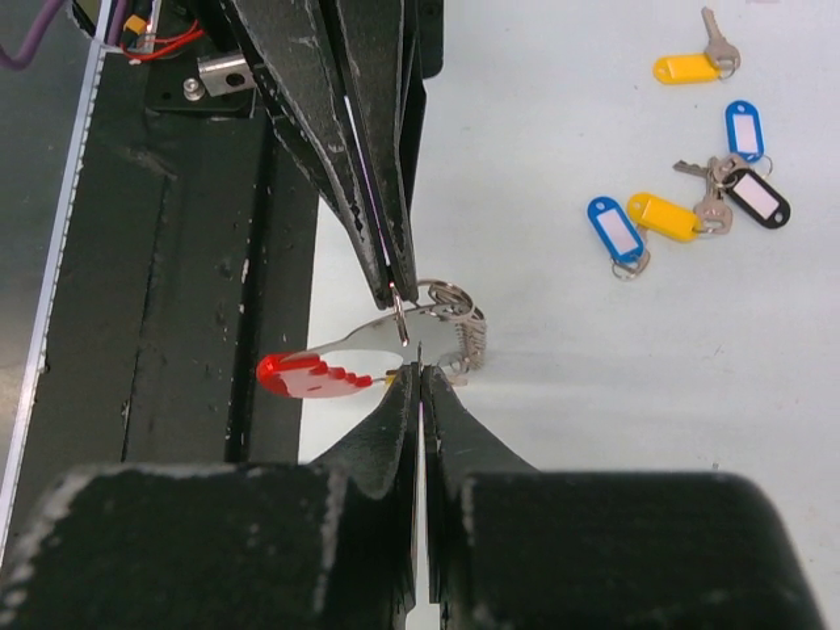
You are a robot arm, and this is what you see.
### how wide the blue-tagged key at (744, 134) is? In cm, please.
2.3 centimetres.

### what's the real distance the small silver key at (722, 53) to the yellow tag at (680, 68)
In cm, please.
3.6 centimetres.

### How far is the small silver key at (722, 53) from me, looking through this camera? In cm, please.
36.2 centimetres.

